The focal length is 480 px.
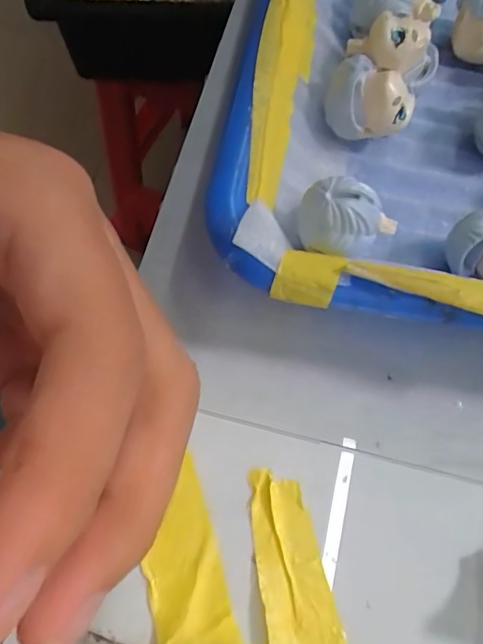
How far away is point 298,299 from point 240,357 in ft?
0.106

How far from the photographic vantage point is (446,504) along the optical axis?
0.132 metres

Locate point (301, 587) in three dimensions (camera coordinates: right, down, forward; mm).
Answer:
(16, 69, 123)

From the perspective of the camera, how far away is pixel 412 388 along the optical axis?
0.467ft

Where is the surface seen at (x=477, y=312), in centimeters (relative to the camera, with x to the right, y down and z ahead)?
(5.8, -0.2, 11.6)

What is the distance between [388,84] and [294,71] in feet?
0.096

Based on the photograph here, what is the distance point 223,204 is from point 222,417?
0.060 meters

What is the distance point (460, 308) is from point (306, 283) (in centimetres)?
3.8

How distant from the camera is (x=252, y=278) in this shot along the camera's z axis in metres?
0.122

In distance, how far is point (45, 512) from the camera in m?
0.063

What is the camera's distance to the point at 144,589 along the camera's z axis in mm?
122

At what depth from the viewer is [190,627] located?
11.8 centimetres

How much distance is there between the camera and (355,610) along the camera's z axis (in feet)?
0.403

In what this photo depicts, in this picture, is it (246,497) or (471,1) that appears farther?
(471,1)

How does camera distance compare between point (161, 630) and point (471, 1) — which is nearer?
point (161, 630)

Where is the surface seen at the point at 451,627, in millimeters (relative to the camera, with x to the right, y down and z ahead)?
(54, 79, 122)

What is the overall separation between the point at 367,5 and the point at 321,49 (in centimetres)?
2.7

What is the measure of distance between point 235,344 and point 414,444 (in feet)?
0.196

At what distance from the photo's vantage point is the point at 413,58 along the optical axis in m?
0.154

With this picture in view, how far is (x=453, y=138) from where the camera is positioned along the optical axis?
0.168m

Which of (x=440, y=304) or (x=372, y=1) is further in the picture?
(x=372, y=1)
